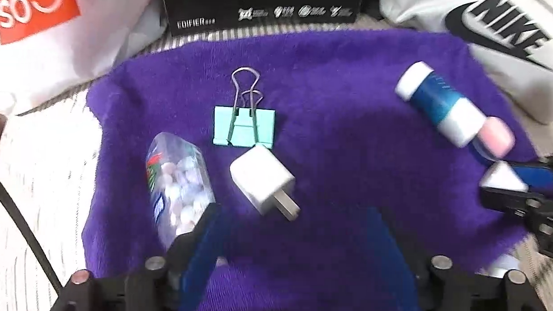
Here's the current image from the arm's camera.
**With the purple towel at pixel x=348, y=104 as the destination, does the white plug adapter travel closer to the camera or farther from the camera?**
farther

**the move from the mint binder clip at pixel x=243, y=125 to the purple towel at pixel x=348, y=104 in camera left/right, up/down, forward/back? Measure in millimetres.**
77 to the right, 19 up and 37 forward

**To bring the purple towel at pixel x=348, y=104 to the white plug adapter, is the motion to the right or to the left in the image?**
left

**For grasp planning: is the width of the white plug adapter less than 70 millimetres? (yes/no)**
yes

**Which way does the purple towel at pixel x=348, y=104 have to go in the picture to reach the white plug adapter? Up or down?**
down

